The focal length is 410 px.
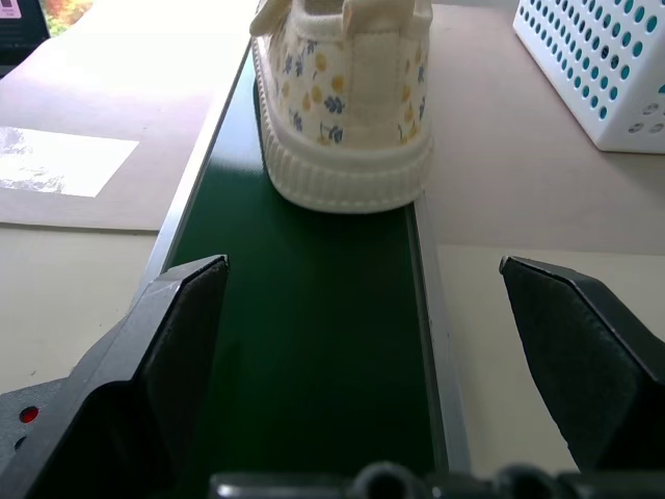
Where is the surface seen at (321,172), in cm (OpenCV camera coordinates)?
(-0.4, -2.8, 14.4)

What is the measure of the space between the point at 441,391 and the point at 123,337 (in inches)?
3.47

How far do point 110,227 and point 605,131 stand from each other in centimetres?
30.8

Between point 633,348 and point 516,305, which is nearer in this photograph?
point 633,348

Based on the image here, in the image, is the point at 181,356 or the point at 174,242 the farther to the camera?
the point at 174,242

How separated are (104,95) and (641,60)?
1.056 feet

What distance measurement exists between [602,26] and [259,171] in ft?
0.875

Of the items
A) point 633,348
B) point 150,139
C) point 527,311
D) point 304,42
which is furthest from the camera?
point 150,139

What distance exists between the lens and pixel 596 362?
0.068 metres

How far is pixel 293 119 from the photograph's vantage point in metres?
0.144

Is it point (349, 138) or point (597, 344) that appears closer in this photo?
point (597, 344)

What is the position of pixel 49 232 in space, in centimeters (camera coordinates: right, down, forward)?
(-11.7, -0.8, 16.7)

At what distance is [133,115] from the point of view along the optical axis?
226 mm

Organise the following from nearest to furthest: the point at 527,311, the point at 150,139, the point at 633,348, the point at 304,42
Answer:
the point at 633,348, the point at 527,311, the point at 304,42, the point at 150,139

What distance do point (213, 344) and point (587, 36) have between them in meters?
0.343

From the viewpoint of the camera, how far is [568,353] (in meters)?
0.076

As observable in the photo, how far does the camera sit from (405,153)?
0.145 meters

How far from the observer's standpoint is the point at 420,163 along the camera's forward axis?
150 mm

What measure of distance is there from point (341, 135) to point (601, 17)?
0.846 ft

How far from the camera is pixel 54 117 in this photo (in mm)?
220

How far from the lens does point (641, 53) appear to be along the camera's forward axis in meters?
0.242

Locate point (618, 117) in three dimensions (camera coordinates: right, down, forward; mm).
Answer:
(190, -89, 267)

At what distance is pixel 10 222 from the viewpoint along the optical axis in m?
0.169
